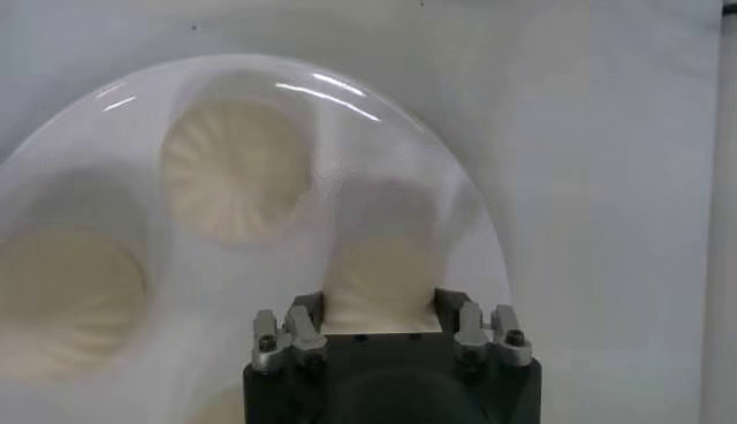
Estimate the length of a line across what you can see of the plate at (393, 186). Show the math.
Actual span: about 16.3 cm
Opposite edges: (153, 67), (250, 328)
Span in the image = sqrt((250 - 153)^2 + (328 - 67)^2) = 278 px
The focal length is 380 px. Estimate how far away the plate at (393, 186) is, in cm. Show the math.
Distance = focal length * actual span / span in the image = 380 * 16.3 / 278 = 22.3 cm
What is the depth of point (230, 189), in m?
0.224
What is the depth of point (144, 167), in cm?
22.2
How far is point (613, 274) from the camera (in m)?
0.278
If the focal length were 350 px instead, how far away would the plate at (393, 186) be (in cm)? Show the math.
Distance = focal length * actual span / span in the image = 350 * 16.3 / 278 = 20.5 cm
